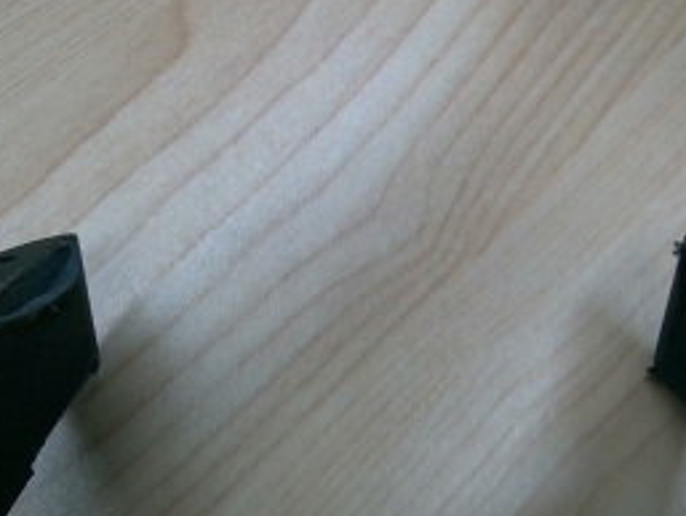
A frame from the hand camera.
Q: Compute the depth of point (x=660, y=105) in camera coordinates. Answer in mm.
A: 117 mm
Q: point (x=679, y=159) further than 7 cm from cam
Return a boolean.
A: true
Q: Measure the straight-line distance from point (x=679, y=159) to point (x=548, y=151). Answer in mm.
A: 25 mm
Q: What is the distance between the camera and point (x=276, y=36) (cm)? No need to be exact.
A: 12 cm
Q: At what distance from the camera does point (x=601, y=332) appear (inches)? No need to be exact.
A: 4 in
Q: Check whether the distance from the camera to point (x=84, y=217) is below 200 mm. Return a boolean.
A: true
